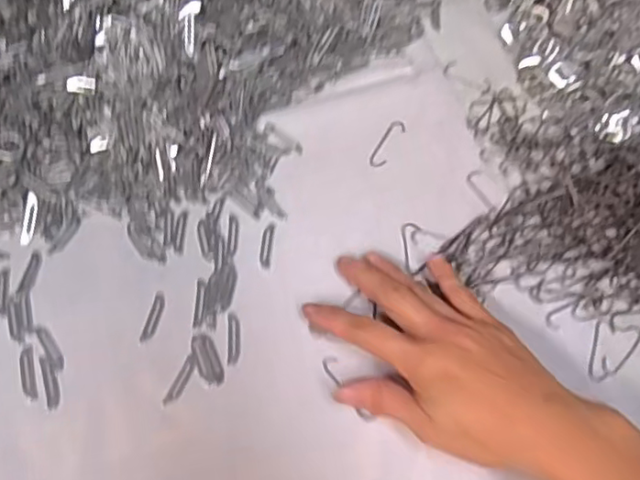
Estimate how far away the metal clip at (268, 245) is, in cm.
41.1
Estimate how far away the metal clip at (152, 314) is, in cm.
38.3
